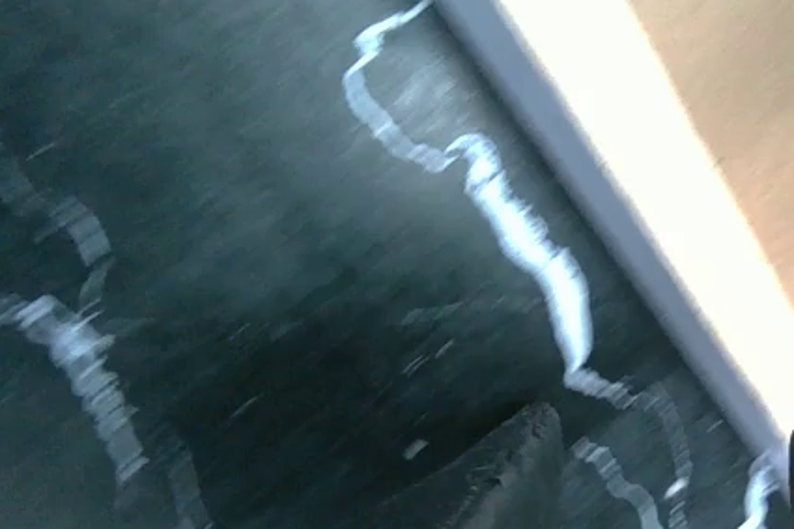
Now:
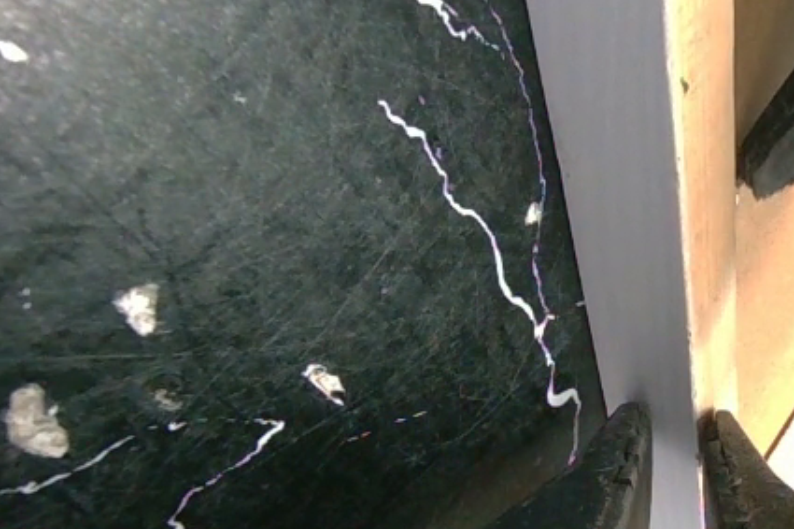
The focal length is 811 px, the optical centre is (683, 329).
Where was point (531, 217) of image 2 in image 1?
[673, 490]
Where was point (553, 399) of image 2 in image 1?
out of view
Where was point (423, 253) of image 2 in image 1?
[596, 514]
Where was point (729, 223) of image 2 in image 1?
out of view
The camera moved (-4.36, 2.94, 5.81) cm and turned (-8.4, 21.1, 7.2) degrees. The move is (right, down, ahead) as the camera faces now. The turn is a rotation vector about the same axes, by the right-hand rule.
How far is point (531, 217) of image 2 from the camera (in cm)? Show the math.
Same point in image 1: (673, 490)
Lens distortion: small
Without the rotation = (673, 490) rotated by (8.4, -21.1, -7.2) degrees = (377, 395)
Shift in y = 395 - 217 = 178 px
Pixels from centre = 395 - 329 = 66 px
Depth = (focal length * move down - pixels from centre * move ahead) / shift = (811 * 2.94 - 66 * 5.81) / 178 = (2384.34 - 383.46) / 178 = 2000.88 / 178 = 11.2 cm
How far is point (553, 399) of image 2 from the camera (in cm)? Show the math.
Same point in image 1: out of view, so can't triangulate
Depth by eye ≈ 13.6 cm
